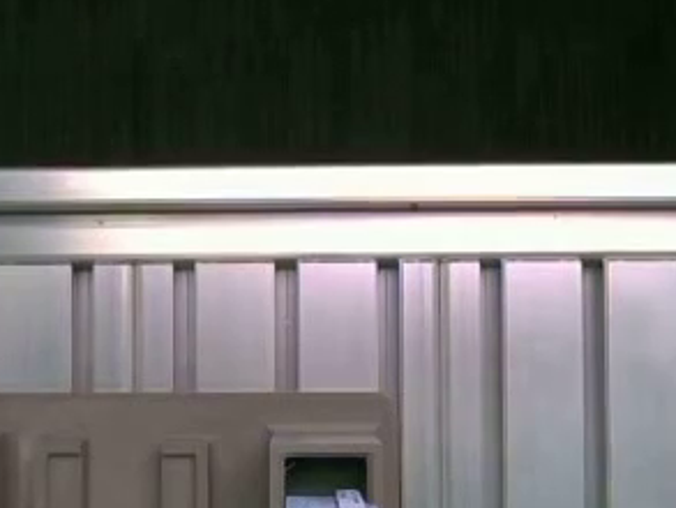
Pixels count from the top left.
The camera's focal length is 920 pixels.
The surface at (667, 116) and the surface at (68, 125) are 29.9 inches apart.
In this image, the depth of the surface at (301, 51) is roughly 46.0 inches.
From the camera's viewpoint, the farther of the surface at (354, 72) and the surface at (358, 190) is the surface at (354, 72).
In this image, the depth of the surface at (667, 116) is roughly 46.7 inches.
